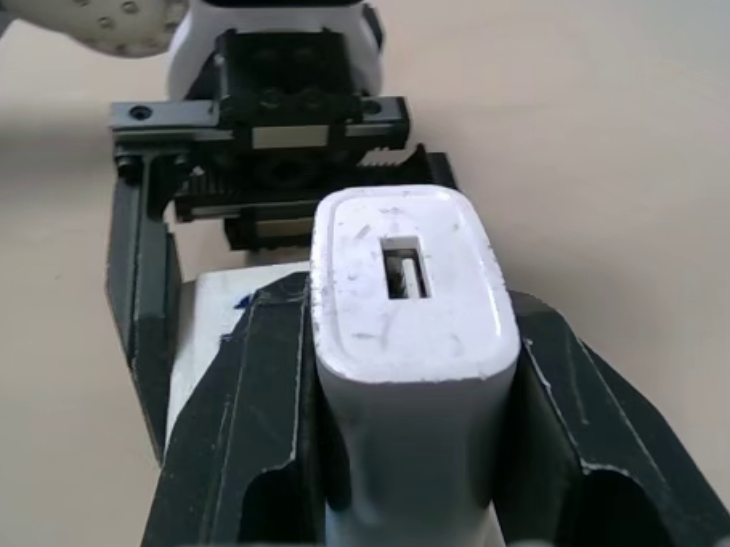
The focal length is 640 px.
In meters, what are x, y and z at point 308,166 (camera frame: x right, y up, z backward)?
(-0.014, 0.028, -0.160)

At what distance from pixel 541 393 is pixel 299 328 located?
0.029m

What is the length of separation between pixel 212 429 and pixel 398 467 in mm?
23

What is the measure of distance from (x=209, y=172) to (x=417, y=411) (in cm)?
10.7

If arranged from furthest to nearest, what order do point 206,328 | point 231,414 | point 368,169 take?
1. point 368,169
2. point 206,328
3. point 231,414

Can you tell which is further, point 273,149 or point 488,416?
point 273,149

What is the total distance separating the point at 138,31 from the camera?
0.219m

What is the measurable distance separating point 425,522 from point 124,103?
0.386 ft

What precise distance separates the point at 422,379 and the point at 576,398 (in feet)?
0.056

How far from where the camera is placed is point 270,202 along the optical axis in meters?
0.164

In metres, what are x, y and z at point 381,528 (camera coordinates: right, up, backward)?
(0.002, -0.032, -0.082)

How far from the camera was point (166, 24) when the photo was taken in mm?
218

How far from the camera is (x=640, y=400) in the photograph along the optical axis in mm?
69

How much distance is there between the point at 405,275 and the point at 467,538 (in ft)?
0.120

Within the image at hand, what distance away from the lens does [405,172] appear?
170 mm

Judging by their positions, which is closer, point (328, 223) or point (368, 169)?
point (328, 223)

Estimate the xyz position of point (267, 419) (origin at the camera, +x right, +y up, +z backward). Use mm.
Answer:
(-10, -15, -64)

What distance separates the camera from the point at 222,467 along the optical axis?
59 mm

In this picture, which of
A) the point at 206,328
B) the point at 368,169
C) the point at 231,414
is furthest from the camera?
the point at 368,169

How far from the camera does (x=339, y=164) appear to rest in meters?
0.162

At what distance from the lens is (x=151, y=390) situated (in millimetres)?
118

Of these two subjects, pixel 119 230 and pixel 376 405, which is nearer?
pixel 376 405

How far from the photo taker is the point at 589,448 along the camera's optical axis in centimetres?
6.3
